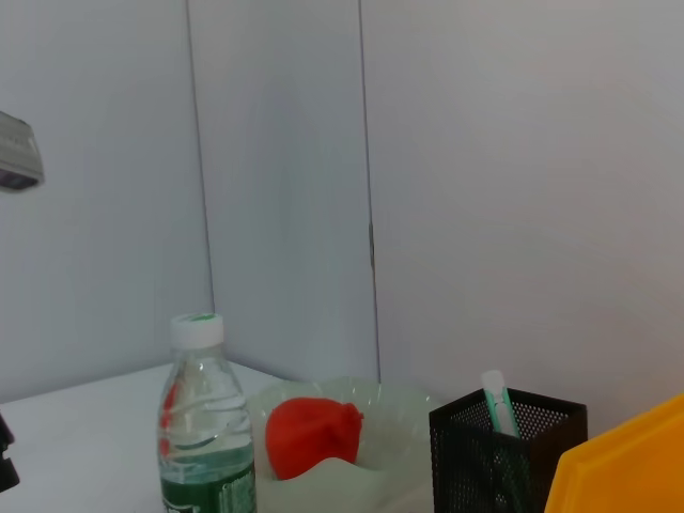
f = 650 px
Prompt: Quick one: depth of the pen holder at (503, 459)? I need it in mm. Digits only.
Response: 373

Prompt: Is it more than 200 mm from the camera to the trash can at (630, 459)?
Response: Yes.

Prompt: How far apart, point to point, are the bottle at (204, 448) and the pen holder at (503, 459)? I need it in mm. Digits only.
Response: 181

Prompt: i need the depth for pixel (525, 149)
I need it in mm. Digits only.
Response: 534

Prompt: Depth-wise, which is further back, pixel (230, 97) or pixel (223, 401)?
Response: pixel (230, 97)

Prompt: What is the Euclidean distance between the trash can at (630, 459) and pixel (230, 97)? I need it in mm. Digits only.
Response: 702

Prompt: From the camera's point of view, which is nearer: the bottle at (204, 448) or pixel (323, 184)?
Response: bottle at (204, 448)

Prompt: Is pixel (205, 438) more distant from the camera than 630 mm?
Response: No.

